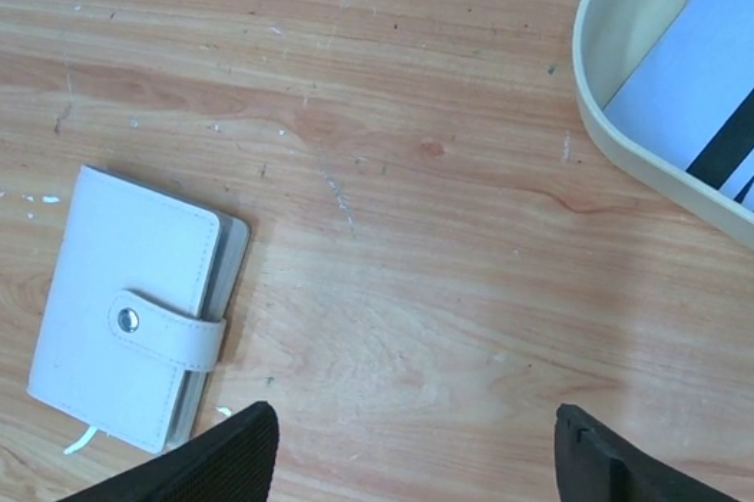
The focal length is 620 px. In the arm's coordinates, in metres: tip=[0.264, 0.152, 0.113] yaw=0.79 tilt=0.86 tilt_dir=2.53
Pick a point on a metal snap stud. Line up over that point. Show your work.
Metal snap stud: at (126, 320)
Where the gripper would land: (474, 383)
Gap right in the picture ≈ -0.141 m
Gap up in the picture ≈ 0.025 m
Picture right, in the arm's axes = (cos(yaw), sin(yaw)) = (cos(0.79), sin(0.79)) = (0.704, 0.710)
Picture up, in the arm's axes = (-sin(yaw), cos(yaw)) = (-0.710, 0.704)
Move = gap right × picture right + gap up × picture up = -0.141 × (0.704, 0.710) + 0.025 × (-0.710, 0.704) = (-0.117, -0.083) m
Goal = tip + move = (0.264, 0.152) + (-0.117, -0.083) = (0.147, 0.069) m
Length of the move = √((-0.117)² + (-0.083)²) = 0.143 m
Already lined up (within 0.02 m)? 0.143 ≥ 0.02, so no
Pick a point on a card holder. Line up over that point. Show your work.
Card holder: at (152, 250)
Where the gripper would land: (474, 383)
Gap right in the picture ≈ -0.128 m
Gap up in the picture ≈ 0.053 m
Picture right, in the arm's axes = (cos(yaw), sin(yaw)) = (cos(0.79), sin(0.79)) = (0.704, 0.710)
Picture up, in the arm's axes = (-sin(yaw), cos(yaw)) = (-0.710, 0.704)
Move = gap right × picture right + gap up × picture up = -0.128 × (0.704, 0.710) + 0.053 × (-0.710, 0.704) = (-0.128, -0.054) m
Goal = tip + move = (0.264, 0.152) + (-0.128, -0.054) = (0.136, 0.098) m
Length of the move = √((-0.128)² + (-0.054)²) = 0.139 m
Already lined up (within 0.02 m)? 0.139 ≥ 0.02, so no
